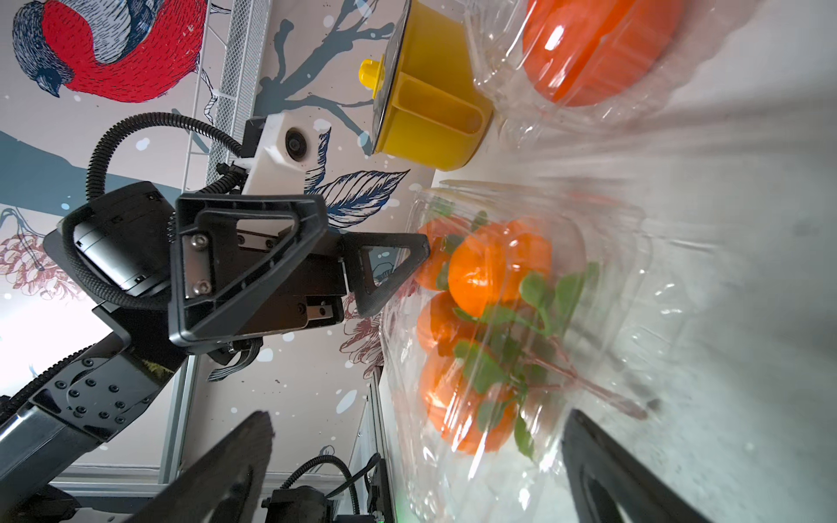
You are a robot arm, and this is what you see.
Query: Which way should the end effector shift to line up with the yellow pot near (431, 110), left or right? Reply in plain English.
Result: Right, judging by the image.
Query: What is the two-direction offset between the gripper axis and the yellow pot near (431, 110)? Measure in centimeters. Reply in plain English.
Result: Go 1.3cm right and 8.1cm up.
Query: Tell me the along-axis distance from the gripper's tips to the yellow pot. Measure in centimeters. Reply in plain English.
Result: Around 25.6cm forward.
